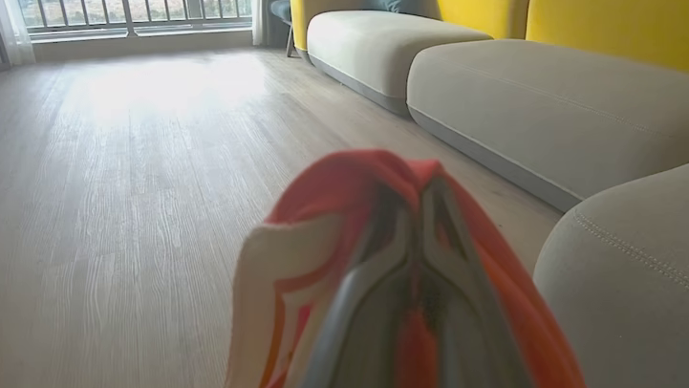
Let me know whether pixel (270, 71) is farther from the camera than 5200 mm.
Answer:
no
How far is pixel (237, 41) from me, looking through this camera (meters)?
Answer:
3.495 m
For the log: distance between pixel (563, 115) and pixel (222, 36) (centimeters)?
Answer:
291.9 cm
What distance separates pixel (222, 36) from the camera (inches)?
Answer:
135.6 in
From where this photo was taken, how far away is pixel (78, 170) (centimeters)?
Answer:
165.5 cm
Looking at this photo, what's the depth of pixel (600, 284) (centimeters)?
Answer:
57.1 cm
